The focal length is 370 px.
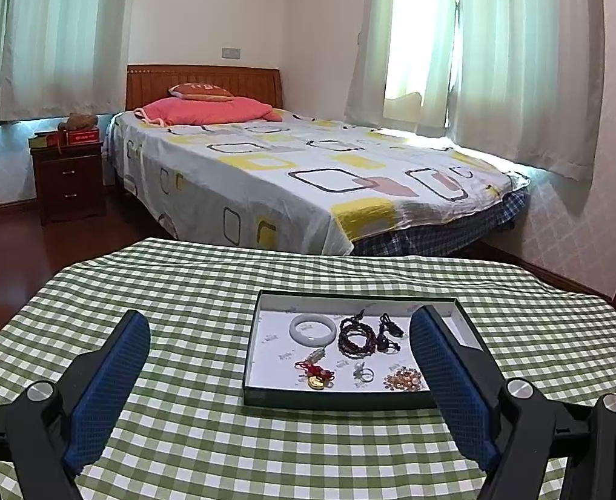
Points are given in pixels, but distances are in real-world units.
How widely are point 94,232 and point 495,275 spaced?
1958 millimetres

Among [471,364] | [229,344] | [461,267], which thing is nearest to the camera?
[471,364]

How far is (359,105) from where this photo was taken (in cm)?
234.8

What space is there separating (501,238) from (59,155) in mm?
2590

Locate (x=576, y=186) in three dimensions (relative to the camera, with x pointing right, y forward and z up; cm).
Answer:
(138.6, 152.4, 28.2)

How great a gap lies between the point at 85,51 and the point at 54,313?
2194mm

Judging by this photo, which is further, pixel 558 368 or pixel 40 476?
pixel 558 368

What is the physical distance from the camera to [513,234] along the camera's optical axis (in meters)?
1.850

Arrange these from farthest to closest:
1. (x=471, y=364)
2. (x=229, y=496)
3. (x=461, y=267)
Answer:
(x=461, y=267) → (x=229, y=496) → (x=471, y=364)

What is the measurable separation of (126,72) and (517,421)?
103.36 inches

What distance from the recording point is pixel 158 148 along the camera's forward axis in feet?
5.147

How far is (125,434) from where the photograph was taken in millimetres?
331

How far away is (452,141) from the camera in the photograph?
6.447 ft

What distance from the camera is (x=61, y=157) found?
1.768 m

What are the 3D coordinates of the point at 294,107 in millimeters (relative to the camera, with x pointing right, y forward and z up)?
(-102, 2950, 1188)

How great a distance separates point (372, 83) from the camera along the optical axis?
220.7cm

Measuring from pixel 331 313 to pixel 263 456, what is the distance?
0.283 metres

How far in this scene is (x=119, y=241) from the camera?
179.7cm

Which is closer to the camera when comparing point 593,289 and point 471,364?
point 471,364

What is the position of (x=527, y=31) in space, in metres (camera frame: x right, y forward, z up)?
(1.144, 1.392, 1.059)

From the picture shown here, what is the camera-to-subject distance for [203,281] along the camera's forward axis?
25.22 inches

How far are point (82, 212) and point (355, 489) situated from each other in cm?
224.7

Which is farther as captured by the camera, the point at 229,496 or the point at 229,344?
the point at 229,344
